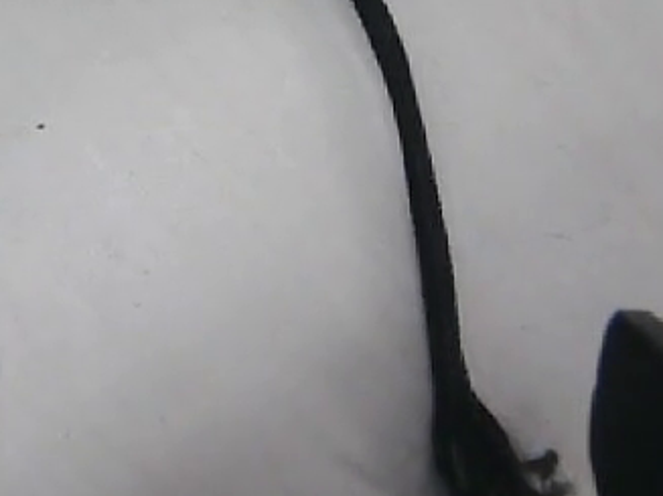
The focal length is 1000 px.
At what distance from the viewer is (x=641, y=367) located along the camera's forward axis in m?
0.111

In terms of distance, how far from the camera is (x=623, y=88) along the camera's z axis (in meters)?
0.231

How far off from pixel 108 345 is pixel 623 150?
0.122 metres

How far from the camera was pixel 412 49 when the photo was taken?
227 mm

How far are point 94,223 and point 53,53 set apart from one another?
0.040 metres

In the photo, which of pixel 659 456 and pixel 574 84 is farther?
pixel 574 84

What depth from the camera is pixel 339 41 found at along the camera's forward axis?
0.225 m

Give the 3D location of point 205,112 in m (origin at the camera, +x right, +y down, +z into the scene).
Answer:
(-0.028, -0.030, 0.220)

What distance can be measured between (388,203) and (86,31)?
3.08 inches

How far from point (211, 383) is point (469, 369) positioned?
0.055 metres

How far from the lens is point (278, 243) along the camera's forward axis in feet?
0.719

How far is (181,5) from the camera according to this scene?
0.221 meters

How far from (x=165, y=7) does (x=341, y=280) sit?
0.241 feet

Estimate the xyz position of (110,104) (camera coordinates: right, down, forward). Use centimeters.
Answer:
(-4.9, -3.2, 21.8)

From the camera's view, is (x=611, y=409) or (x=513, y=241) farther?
(x=513, y=241)

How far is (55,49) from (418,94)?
3.25 inches

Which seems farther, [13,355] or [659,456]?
[13,355]

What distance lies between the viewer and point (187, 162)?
0.717 ft

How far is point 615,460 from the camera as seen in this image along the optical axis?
0.120 m

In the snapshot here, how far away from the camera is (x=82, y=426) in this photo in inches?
8.32

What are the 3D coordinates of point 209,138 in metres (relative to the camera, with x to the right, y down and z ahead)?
(-0.027, -0.024, 0.220)
